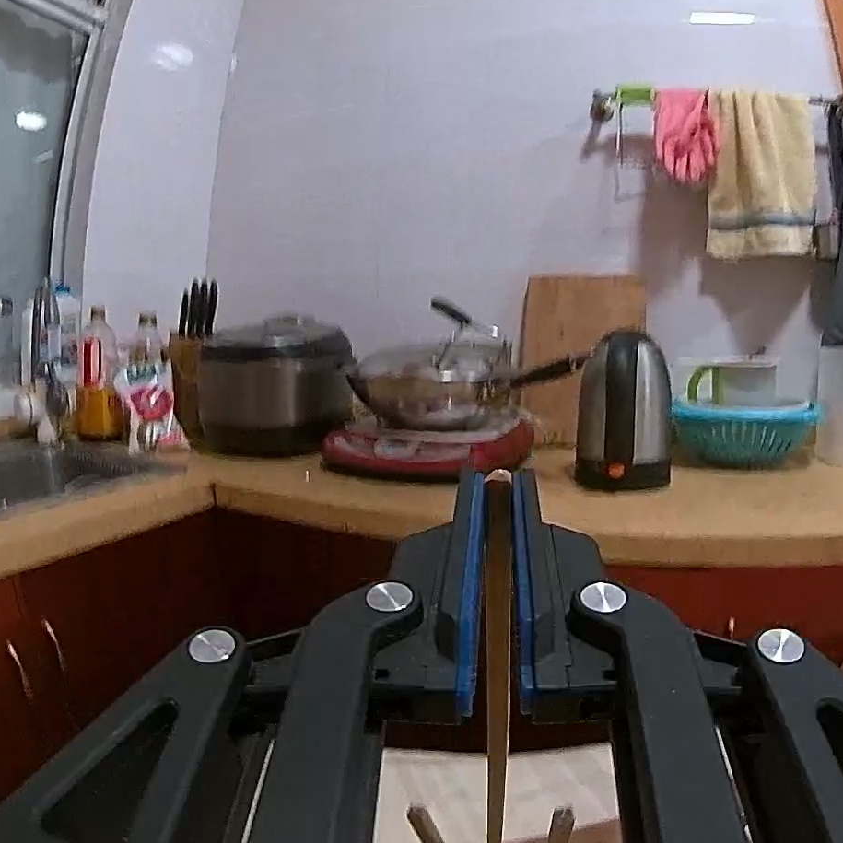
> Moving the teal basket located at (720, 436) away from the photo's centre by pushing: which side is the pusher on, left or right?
Left
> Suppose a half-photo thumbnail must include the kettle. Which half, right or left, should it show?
Right
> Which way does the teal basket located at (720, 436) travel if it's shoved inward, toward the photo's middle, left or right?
Left
